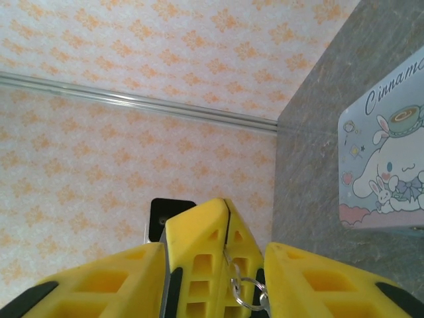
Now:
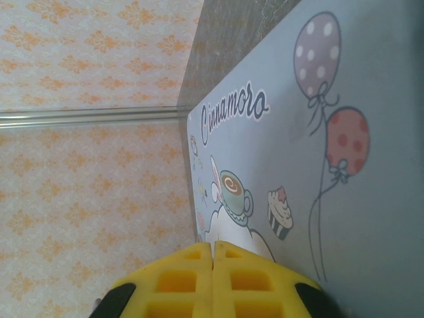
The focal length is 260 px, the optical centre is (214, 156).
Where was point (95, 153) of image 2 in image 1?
[200, 143]
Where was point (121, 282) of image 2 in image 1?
on the gripper
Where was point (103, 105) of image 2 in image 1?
[217, 106]
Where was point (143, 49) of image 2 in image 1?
[273, 62]
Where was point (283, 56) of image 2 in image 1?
out of view
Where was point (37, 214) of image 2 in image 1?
[147, 178]
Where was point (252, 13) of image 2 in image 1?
[400, 27]
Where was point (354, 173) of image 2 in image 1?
out of view
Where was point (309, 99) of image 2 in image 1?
out of view
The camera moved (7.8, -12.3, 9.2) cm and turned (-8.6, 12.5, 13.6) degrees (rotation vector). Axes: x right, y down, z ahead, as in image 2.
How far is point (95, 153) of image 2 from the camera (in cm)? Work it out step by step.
Same point in image 1: (200, 143)
Lens distortion: small
Corrected for the turn = (200, 143) rotated by (8.6, -12.5, -13.6) degrees = (133, 113)
Disparity in y = 113 - 153 = -40 px
Pixels from centre = 113 - 156 = -43 px
Depth = (focal length · move down - pixels from centre · move ahead) / disparity = (260 · (-12.3) - (-43) · 9.2) / (-40) = (-3198 - (-395.6)) / (-40) = -2802.4 / (-40) = 70.1 cm
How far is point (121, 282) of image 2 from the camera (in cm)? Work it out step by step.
Same point in image 1: it moves with the camera, so can't triangulate
Depth by eye ≈ 6.5 cm
